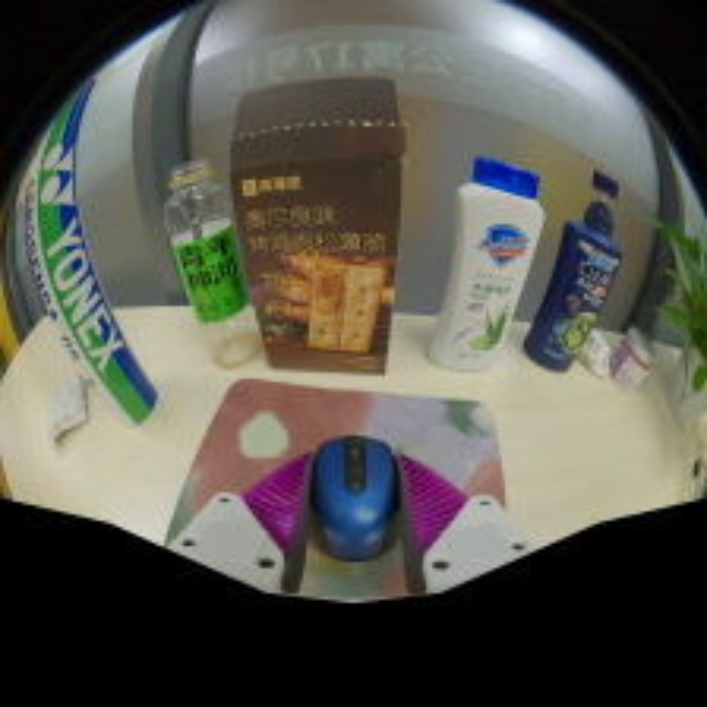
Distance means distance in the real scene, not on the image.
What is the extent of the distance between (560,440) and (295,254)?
0.29 meters

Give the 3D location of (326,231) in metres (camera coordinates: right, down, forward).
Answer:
(-0.019, -0.083, 0.176)

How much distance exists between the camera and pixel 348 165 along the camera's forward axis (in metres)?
0.14

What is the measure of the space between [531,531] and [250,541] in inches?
7.98

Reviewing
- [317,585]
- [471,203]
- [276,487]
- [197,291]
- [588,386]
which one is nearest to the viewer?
[276,487]

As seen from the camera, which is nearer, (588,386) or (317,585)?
(317,585)

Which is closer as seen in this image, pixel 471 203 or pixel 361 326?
pixel 471 203

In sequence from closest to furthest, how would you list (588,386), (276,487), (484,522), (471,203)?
(484,522), (276,487), (471,203), (588,386)

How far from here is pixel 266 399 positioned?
0.810ft

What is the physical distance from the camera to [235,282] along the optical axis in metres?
0.23

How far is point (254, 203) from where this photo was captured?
0.537 feet

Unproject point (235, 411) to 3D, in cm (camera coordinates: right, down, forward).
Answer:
(-11.0, 5.5, 23.6)

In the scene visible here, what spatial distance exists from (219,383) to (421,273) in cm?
33.6

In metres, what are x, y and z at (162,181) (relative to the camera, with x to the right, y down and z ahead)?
(-0.287, -0.256, 0.271)

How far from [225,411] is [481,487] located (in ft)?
0.76

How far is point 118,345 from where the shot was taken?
0.18m

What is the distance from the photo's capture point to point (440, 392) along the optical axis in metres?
0.25

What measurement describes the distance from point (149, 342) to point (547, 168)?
0.64 m

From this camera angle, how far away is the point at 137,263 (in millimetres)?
432

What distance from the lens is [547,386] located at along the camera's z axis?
251 millimetres

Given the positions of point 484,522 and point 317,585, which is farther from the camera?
point 317,585

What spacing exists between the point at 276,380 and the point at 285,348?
1.40 inches

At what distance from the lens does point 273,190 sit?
157 millimetres
